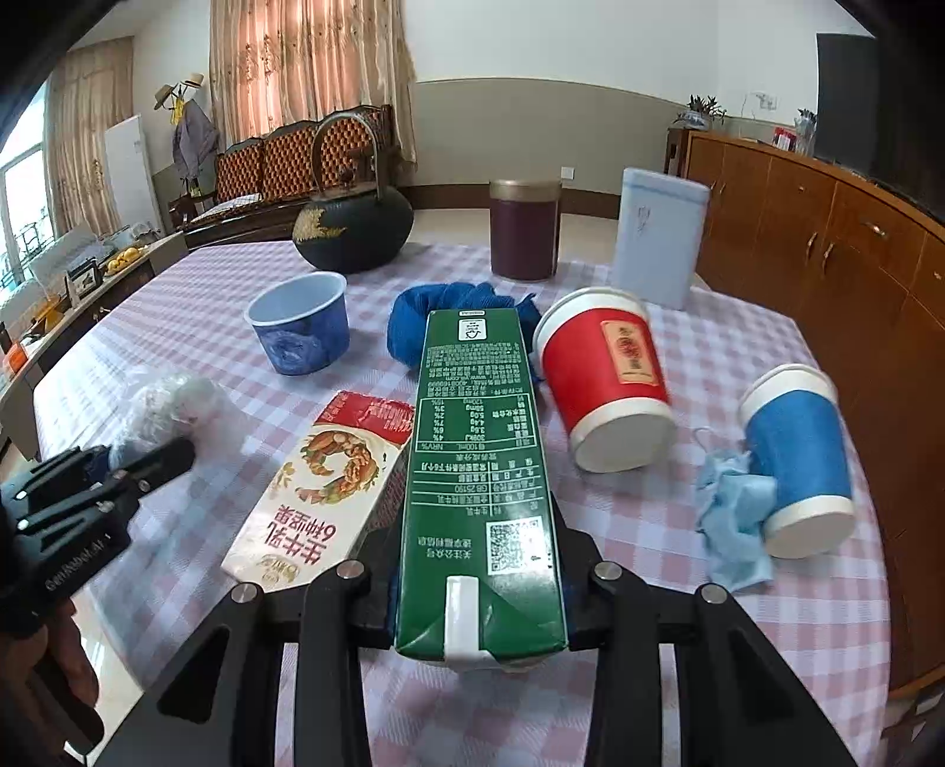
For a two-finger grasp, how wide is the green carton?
3.7cm

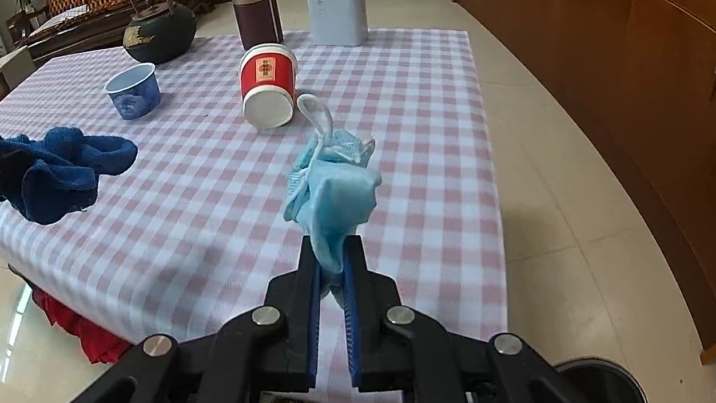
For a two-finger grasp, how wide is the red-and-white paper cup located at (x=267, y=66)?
5.7cm

